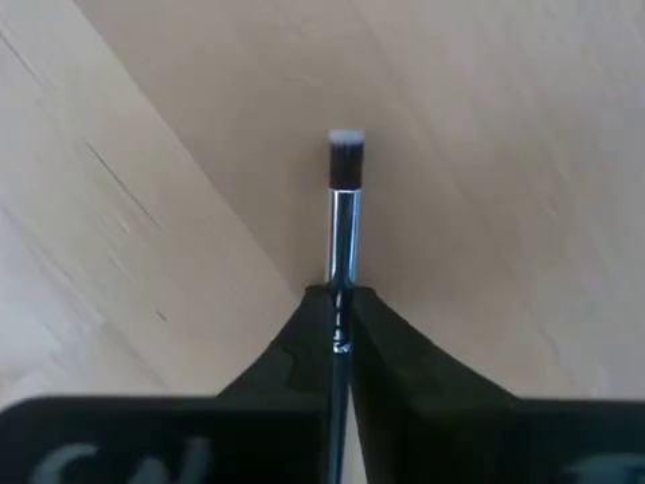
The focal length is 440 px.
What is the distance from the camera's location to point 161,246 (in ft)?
0.32

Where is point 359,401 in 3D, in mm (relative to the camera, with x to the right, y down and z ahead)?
(8, 33, 91)

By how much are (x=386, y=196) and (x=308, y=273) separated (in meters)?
0.03

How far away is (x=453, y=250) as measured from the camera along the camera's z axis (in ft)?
0.32

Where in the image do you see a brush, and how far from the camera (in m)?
(341, 215), 0.094 m

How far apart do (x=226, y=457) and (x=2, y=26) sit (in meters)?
0.09

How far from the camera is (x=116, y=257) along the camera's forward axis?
0.10m

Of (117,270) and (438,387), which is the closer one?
(438,387)

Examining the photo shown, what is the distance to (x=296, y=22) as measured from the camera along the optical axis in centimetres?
8.1

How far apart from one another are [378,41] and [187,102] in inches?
1.53

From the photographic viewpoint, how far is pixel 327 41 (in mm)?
82

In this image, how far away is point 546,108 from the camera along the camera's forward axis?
0.284ft

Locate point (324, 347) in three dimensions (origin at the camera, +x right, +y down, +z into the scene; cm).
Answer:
(0.0, 1.8, 7.4)

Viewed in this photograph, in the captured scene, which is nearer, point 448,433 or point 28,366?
point 448,433

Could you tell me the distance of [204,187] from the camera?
0.09m

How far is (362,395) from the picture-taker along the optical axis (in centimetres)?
8.8

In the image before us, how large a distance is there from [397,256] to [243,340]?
42mm

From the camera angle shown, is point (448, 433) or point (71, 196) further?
point (71, 196)
